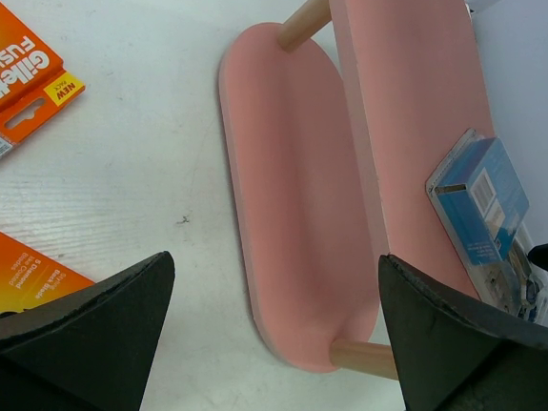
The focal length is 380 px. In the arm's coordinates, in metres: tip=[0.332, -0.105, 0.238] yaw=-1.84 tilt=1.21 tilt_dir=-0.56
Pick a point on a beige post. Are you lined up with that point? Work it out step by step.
Beige post: at (314, 16)
Going straight down, the gripper lands at: (134, 281)
Offset right in the picture ≈ 0.126 m
Offset up in the picture ≈ 0.268 m
Picture right, in the arm's axes = (cos(yaw), sin(yaw)) = (cos(-1.84), sin(-1.84)) = (-0.266, -0.964)
Picture up, in the arm's axes = (-sin(yaw), cos(yaw)) = (0.964, -0.266)
Move = offset right × picture right + offset up × picture up = 0.126 × (-0.266, -0.964) + 0.268 × (0.964, -0.266) = (0.225, -0.193) m
Goal = tip + move = (0.332, -0.105) + (0.225, -0.193) = (0.557, -0.298) m
Distance to move = √(0.225² + (-0.193)²) = 0.296 m
Lined up (within 0.02 m)? 0.296 ≥ 0.02, so no
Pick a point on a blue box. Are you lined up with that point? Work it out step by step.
Blue box: at (478, 191)
Going straight down, the gripper lands at: (134, 281)
Offset right in the picture ≈ 0.186 m
Offset up in the picture ≈ 0.065 m
Picture right, in the arm's axes = (cos(yaw), sin(yaw)) = (cos(-1.84), sin(-1.84)) = (-0.266, -0.964)
Picture up, in the arm's axes = (-sin(yaw), cos(yaw)) = (0.964, -0.266)
Move = offset right × picture right + offset up × picture up = 0.186 × (-0.266, -0.964) + 0.065 × (0.964, -0.266) = (0.013, -0.197) m
Goal = tip + move = (0.332, -0.105) + (0.013, -0.197) = (0.345, -0.302) m
Distance to move = √(0.013² + (-0.197)²) = 0.197 m
Lined up (within 0.02 m)? 0.197 ≥ 0.02, so no
